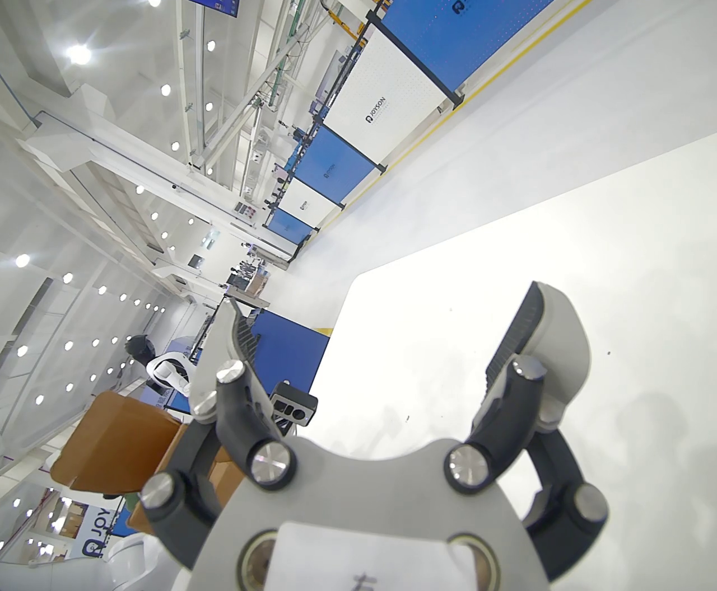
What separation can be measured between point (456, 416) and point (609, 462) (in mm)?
182

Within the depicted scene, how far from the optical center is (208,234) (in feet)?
19.067

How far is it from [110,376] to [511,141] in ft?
25.621

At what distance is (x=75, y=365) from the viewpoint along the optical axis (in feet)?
15.906

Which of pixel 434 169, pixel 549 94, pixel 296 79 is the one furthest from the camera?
pixel 296 79

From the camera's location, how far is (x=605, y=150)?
47.13 inches

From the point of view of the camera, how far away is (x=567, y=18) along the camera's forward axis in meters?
1.886

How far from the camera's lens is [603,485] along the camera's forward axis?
23.3cm

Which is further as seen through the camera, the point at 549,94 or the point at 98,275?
the point at 98,275

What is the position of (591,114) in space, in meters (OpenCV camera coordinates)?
(1.191, -0.914, 1.348)

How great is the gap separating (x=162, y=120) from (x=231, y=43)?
5.557 ft

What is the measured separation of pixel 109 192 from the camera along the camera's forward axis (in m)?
4.188

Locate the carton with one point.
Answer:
(112, 442)

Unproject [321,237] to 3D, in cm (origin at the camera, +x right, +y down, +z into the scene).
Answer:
(-80.8, -96.3, 521.9)

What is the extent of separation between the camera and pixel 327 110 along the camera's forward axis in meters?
3.408

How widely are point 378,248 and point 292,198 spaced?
3097 mm

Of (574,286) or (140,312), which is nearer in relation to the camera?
(574,286)

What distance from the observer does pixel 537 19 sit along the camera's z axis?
2065 millimetres
